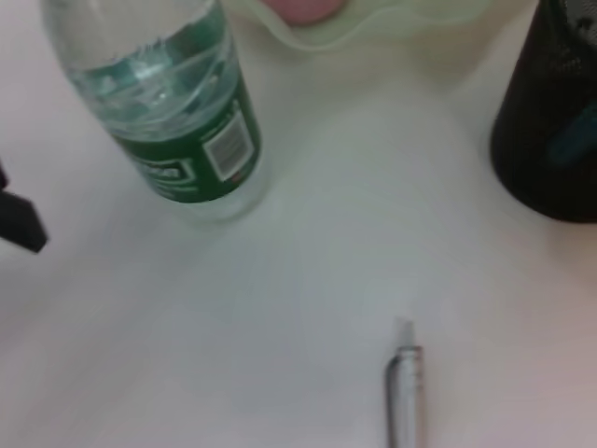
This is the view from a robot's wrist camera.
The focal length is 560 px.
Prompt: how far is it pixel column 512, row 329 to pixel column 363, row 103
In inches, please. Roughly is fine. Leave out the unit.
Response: 5

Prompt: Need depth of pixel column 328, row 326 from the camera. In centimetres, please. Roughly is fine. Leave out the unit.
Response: 25

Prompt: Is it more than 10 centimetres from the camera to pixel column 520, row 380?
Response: Yes

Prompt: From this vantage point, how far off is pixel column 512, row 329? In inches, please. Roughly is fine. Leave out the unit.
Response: 10

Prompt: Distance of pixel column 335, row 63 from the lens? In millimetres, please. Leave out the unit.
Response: 314

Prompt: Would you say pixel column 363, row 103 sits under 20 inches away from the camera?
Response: Yes

